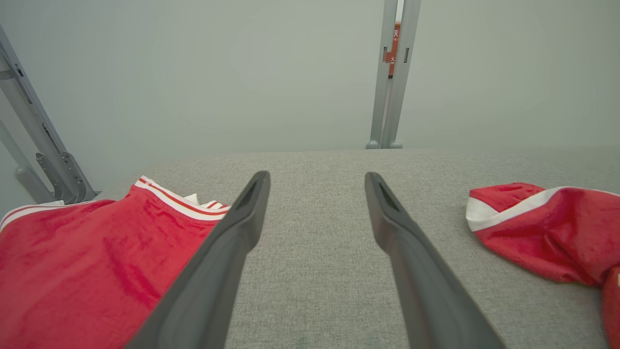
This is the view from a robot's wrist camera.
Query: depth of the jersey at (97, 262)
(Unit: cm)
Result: Approximately 18.6 centimetres.
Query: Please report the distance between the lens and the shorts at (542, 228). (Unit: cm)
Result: It's 19.9 centimetres away.
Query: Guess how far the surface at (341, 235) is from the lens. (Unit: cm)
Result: The camera is 24.3 centimetres from the surface at (341, 235).
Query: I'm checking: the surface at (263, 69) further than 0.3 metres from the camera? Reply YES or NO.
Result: YES
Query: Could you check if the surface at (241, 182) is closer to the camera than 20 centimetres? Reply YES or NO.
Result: NO
